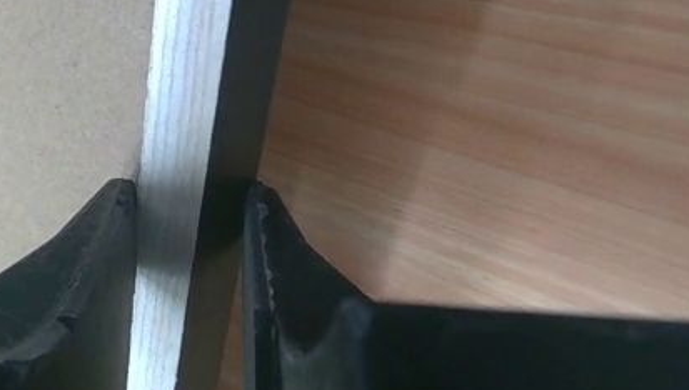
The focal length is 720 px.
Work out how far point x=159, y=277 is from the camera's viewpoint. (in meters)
0.145

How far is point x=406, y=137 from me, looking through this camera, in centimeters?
17.0

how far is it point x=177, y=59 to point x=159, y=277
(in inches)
1.8

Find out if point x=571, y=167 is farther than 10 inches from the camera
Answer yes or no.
No

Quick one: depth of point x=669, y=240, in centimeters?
15.9

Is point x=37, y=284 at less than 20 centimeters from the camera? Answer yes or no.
Yes

